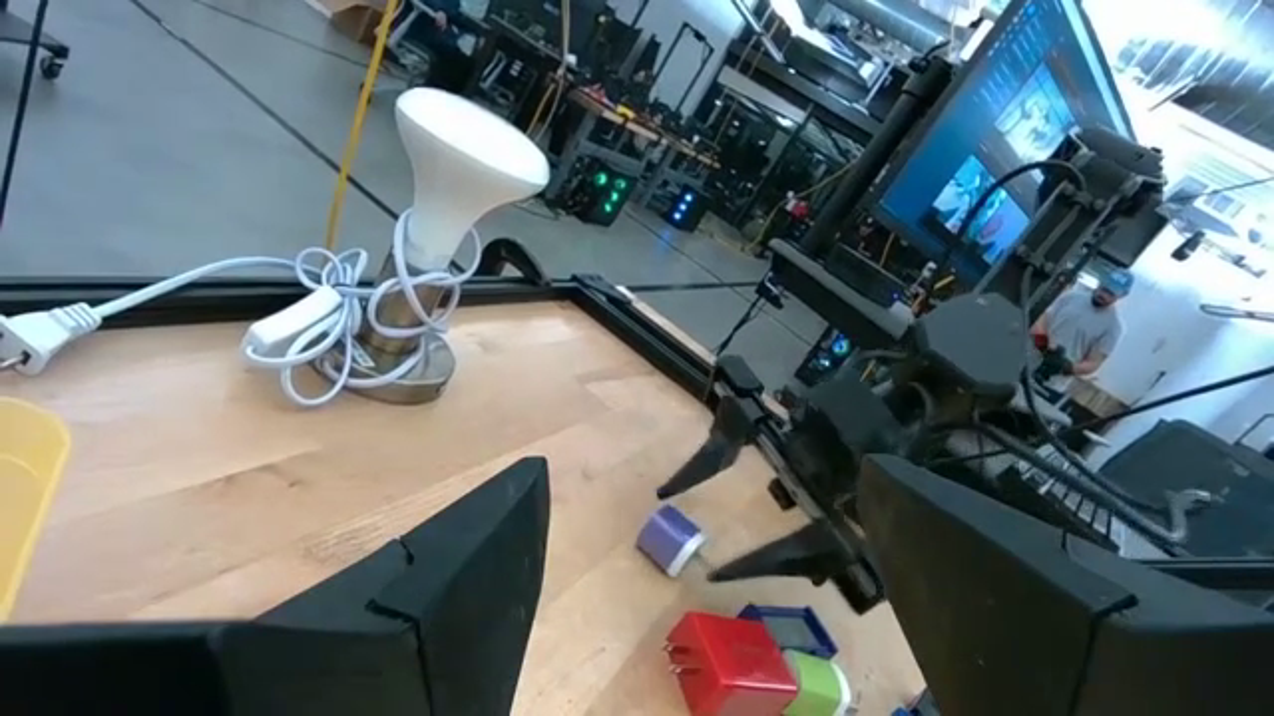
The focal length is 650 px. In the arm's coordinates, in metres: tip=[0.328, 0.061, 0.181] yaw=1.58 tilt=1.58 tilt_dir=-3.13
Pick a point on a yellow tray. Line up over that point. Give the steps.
Yellow tray: at (32, 430)
Where the gripper would land: below the image
Error right in the image ≈ -0.146 m
Error up in the image ≈ 0.072 m
Image right, in the arm's axes = (cos(yaw), sin(yaw)) = (cos(1.58), sin(1.58)) = (-0.009, 1.000)
Image up, in the arm's axes = (-sin(yaw), cos(yaw)) = (-1.000, -0.009)
Move = error right × image right + error up × image up = -0.146 × (-0.009, 1.000) + 0.072 × (-1.000, -0.009) = (-0.071, -0.147) m
Target = tip + move = (0.328, 0.061) + (-0.071, -0.147) = (0.257, -0.086) m
Length of the move = √((-0.071)² + (-0.147)²) = 0.163 m
Lined up before the move (within 0.02 m)? 0.163 ≥ 0.02, so no
